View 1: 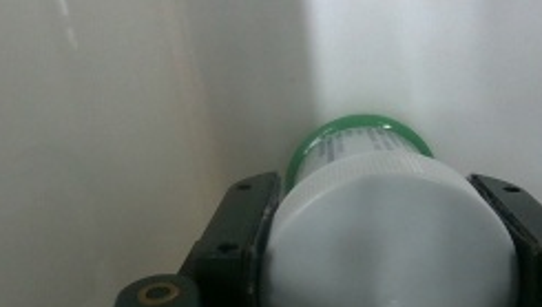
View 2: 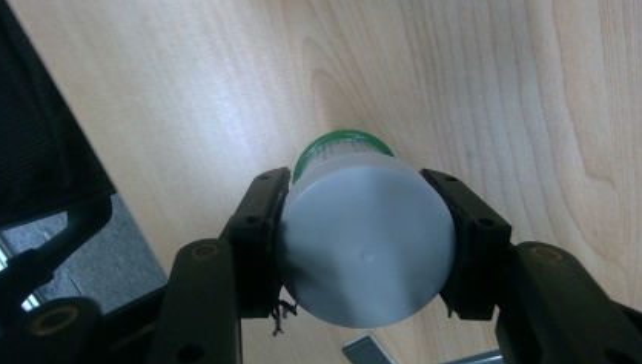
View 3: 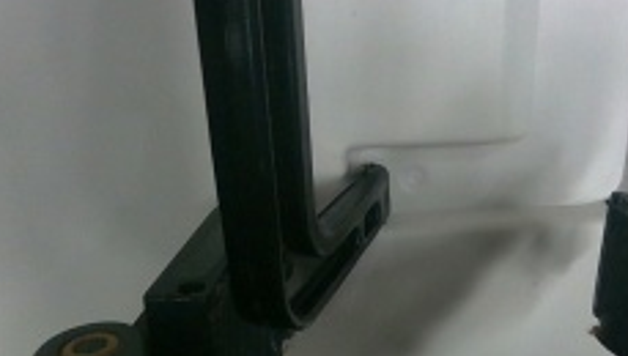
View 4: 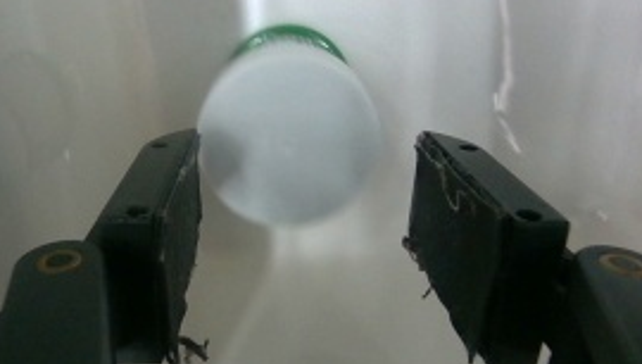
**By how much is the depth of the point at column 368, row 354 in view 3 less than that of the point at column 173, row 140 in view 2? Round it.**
0.05 metres

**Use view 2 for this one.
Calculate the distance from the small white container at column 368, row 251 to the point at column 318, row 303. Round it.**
about 0.02 metres

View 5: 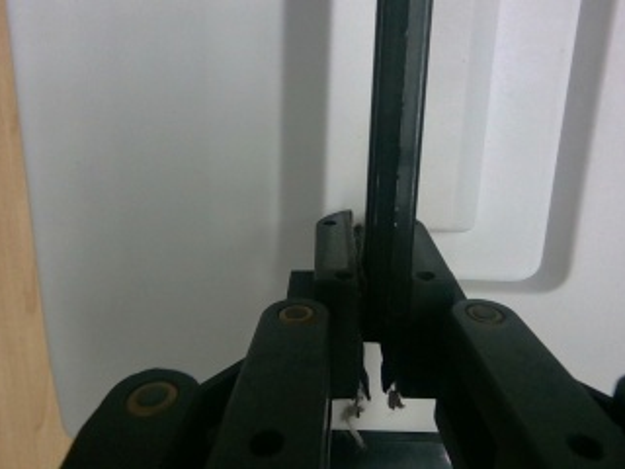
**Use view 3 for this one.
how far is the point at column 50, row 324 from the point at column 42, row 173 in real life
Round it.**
about 0.03 metres

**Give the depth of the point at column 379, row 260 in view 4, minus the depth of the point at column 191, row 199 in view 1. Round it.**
0.05 metres

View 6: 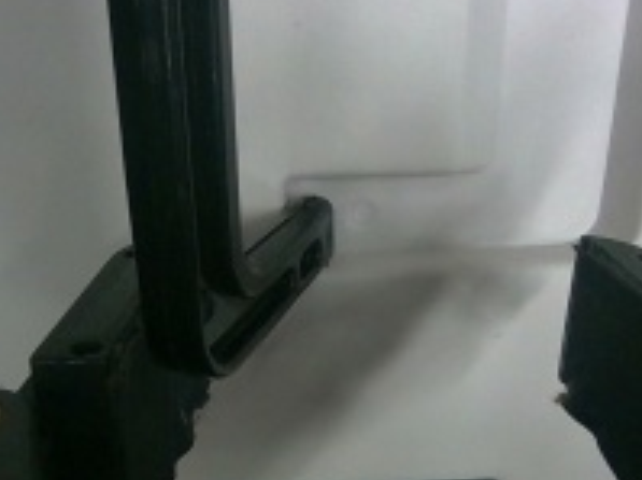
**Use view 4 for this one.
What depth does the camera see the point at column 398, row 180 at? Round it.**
about 0.18 metres

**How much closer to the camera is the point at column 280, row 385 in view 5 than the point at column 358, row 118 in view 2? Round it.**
0.11 metres

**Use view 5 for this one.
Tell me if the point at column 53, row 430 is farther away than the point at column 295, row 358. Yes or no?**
yes

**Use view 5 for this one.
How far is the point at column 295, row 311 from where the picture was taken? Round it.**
about 0.07 metres

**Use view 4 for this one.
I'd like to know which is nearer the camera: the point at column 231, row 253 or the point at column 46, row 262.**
the point at column 46, row 262

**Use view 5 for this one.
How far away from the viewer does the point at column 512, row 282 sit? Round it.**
about 0.17 metres

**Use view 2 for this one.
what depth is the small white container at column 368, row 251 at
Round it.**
about 0.08 metres

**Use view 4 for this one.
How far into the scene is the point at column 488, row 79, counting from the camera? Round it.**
about 0.17 metres

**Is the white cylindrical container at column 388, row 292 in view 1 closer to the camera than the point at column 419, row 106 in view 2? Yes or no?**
yes

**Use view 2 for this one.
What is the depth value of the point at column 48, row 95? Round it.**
about 0.19 metres

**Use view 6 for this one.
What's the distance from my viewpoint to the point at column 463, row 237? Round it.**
about 0.12 metres

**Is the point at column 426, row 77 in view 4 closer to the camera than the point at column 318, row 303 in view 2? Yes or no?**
no

